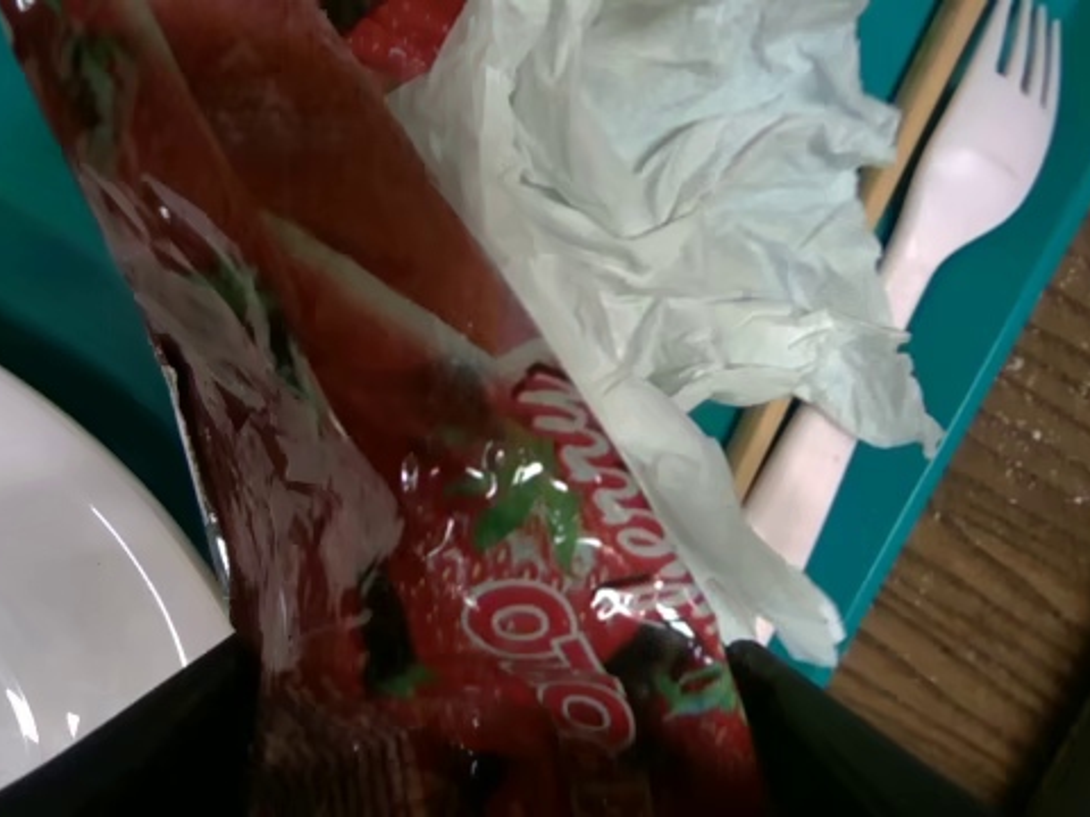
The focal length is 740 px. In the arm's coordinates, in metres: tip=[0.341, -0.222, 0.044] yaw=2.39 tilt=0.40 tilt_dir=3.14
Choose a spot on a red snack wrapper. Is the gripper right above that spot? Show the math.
Red snack wrapper: pixel (468, 611)
Where the gripper would land: (491, 672)
Error right in the image ≈ -0.008 m
Error up in the image ≈ 0.021 m
Image right, in the arm's axes = (cos(yaw), sin(yaw)) = (cos(2.39), sin(2.39)) = (-0.731, 0.683)
Image up, in the arm's axes = (-sin(yaw), cos(yaw)) = (-0.683, -0.731)
Move = error right · image right + error up · image up = -0.008 · (-0.731, 0.683) + 0.021 · (-0.683, -0.731) = (-0.008, -0.021) m
Goal = tip + move = (0.341, -0.222) + (-0.008, -0.021) = (0.333, -0.243) m
Length of the move = √((-0.008)² + (-0.021)²) = 0.022 m
Lined up (within 0.02 m)? 0.022 ≥ 0.02, so no
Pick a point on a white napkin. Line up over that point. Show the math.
White napkin: pixel (646, 132)
Where the gripper would land: (491, 672)
Error right in the image ≈ 0.032 m
Error up in the image ≈ 0.072 m
Image right, in the arm's axes = (cos(yaw), sin(yaw)) = (cos(2.39), sin(2.39)) = (-0.731, 0.683)
Image up, in the arm's axes = (-sin(yaw), cos(yaw)) = (-0.683, -0.731)
Move = error right · image right + error up · image up = 0.032 · (-0.731, 0.683) + 0.072 · (-0.683, -0.731) = (-0.073, -0.031) m
Goal = tip + move = (0.341, -0.222) + (-0.073, -0.031) = (0.268, -0.253) m
Length of the move = √((-0.073)² + (-0.031)²) = 0.079 m
Already lined up (within 0.02 m)? 0.079 ≥ 0.02, so no
